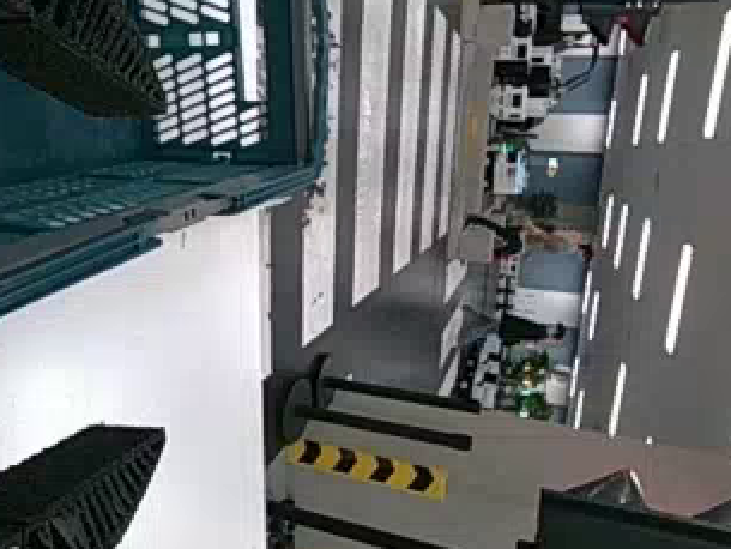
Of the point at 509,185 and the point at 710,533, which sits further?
the point at 509,185

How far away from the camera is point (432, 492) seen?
238.8 cm

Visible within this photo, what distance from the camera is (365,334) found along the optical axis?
367.0 cm

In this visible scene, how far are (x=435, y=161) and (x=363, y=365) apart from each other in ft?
7.685

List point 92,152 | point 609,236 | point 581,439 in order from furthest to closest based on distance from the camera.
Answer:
point 609,236
point 581,439
point 92,152

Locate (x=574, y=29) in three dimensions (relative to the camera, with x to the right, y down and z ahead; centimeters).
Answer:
(425.1, -499.3, 1052.0)

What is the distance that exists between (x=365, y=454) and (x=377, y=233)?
63.11 inches

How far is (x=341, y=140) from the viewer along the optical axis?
2.814 meters

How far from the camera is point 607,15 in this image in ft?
17.888

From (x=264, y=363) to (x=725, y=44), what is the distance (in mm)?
5622

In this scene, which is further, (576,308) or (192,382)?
(576,308)

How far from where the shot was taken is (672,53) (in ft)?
24.687

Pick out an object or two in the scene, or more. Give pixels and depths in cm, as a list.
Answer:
- crate (94, 221): 22.2 cm

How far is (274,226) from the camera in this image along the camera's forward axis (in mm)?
2235

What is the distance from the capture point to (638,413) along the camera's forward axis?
6849 mm

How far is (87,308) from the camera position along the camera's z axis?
1.291 feet

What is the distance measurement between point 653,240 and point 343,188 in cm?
609.0

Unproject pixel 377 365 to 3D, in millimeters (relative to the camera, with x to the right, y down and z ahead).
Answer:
(94, 716, 4096)
